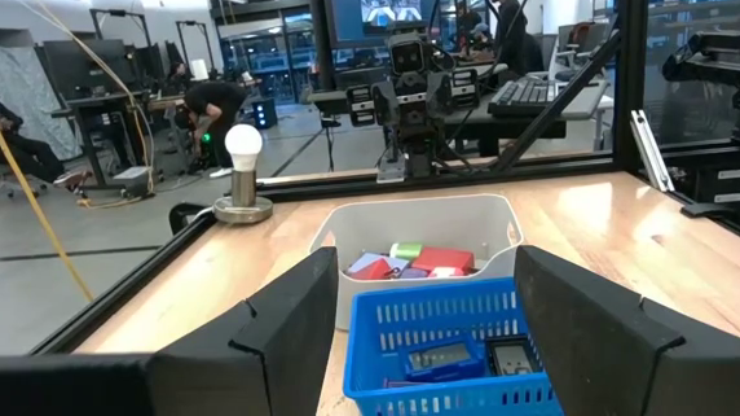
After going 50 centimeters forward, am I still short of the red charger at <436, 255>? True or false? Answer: False
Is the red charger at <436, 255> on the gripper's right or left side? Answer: The answer is right.
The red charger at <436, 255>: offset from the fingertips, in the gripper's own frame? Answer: It's 4.3 centimeters right, 16.8 centimeters down and 30.4 centimeters forward in the gripper's frame.
